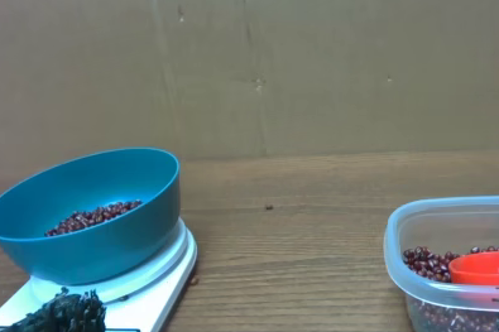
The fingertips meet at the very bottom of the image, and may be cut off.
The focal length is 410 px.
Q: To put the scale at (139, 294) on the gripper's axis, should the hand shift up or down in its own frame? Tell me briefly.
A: Shift down.
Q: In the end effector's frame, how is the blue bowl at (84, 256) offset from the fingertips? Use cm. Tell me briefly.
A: You'd move 17.1 cm left, 12.3 cm down and 18.5 cm forward.
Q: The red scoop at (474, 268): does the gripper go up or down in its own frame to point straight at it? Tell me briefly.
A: You'd move down.
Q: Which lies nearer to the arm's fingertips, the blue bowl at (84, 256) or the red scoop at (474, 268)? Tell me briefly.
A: Go with the red scoop.
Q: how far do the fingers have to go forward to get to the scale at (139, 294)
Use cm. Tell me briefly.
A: 20.0 cm more.
